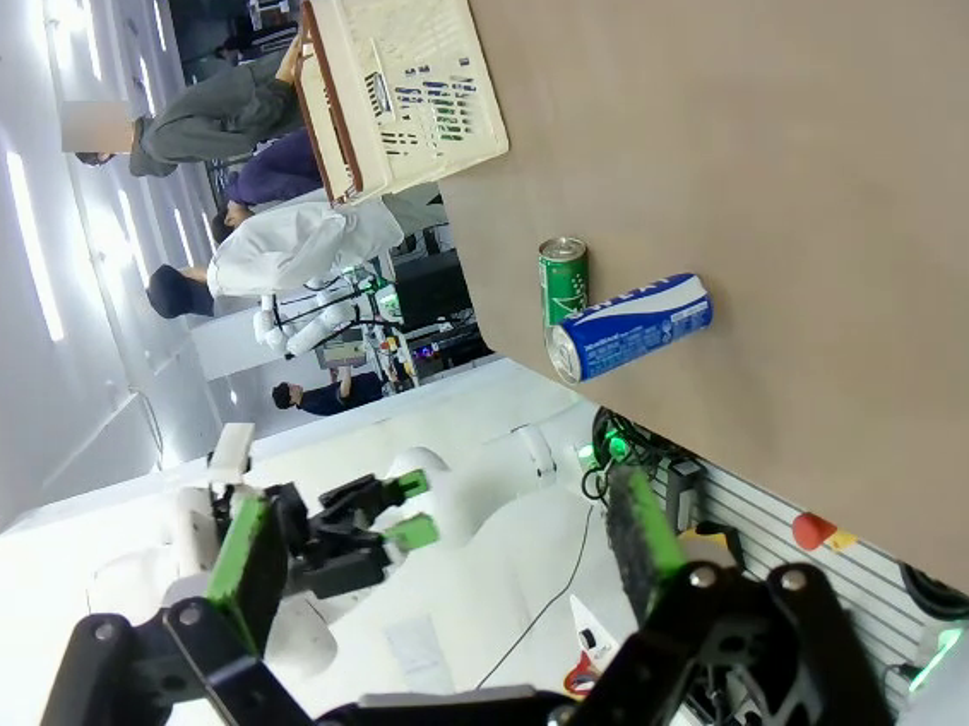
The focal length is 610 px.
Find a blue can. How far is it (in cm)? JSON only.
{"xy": [646, 319], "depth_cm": 46.5}
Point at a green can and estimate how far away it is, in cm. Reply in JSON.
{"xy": [562, 255], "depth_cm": 66.4}
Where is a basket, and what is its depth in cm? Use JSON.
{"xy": [394, 84], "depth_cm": 70.9}
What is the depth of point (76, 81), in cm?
381.7
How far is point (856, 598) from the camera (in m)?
0.529
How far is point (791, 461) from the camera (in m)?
0.424
